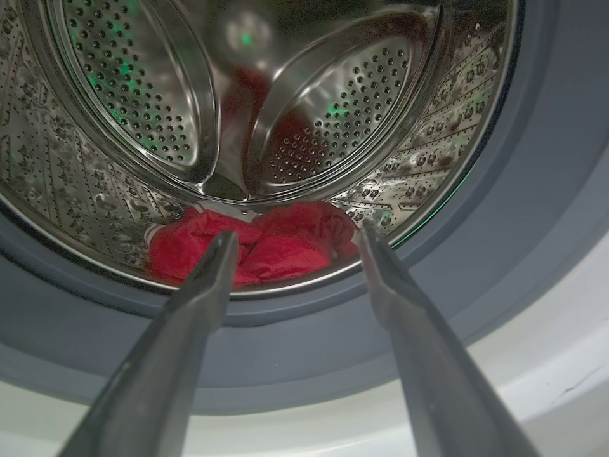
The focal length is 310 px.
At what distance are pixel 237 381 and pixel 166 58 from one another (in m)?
0.42

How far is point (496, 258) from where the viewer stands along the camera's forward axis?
14.5 cm

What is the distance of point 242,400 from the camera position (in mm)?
181

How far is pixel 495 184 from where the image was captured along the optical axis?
0.16 metres

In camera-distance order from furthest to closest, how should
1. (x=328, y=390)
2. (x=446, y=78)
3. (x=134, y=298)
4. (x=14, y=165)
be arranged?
(x=446, y=78) → (x=14, y=165) → (x=134, y=298) → (x=328, y=390)

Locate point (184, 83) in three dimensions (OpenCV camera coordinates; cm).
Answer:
(-16.9, -20.4, 42.8)

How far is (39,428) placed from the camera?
0.616ft

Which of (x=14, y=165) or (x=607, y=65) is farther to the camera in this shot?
(x=14, y=165)

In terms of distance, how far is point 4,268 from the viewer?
0.561 ft

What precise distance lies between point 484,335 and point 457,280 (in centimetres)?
3.2

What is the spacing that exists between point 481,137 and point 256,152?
0.38 metres

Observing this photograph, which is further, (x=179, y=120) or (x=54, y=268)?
(x=179, y=120)

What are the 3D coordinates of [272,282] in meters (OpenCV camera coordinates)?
(-0.028, 0.046, 0.268)

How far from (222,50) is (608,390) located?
495 mm

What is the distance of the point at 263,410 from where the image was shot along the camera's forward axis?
188mm

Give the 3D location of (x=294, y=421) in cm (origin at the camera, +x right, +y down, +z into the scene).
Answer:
(-0.7, 12.7, 20.5)

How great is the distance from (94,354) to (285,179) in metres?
0.40

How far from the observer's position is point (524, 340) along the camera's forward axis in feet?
0.56

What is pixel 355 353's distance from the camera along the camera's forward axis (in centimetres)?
17.5

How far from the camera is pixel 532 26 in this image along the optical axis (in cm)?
12.6

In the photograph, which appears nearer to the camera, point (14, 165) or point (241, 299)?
point (241, 299)

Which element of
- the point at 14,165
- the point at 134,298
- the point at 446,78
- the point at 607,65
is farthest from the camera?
the point at 446,78

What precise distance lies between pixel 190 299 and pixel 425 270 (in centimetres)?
14.6
